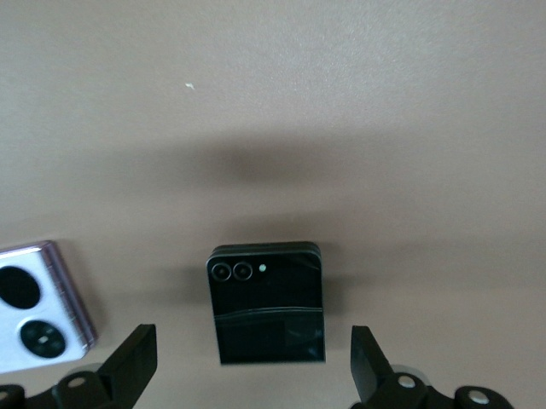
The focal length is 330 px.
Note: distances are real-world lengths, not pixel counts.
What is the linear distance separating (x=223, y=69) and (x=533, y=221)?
20.6 centimetres

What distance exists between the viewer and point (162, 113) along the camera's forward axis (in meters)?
0.191

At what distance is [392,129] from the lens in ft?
0.618

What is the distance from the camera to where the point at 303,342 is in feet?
0.705

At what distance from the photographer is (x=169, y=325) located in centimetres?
23.4

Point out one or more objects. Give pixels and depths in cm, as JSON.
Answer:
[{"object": "dark flip phone", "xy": [267, 302], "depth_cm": 20.7}, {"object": "lavender-white phone", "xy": [39, 306], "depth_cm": 21.5}]

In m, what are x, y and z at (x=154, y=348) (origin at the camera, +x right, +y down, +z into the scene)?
(-0.056, 0.064, 0.151)

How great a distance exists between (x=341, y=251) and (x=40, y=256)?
19.1 centimetres

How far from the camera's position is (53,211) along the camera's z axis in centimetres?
21.1

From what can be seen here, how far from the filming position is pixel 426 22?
0.172 meters

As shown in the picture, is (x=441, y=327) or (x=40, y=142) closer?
(x=40, y=142)

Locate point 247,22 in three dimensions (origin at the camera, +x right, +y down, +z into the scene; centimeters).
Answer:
(-1.5, -9.9, 17.5)

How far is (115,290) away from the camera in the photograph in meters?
0.227

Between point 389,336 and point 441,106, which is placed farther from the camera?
point 389,336

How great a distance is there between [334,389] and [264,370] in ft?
0.180

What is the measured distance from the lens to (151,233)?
21.3 centimetres

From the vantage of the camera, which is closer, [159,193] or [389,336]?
[159,193]

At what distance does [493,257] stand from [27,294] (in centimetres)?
30.0
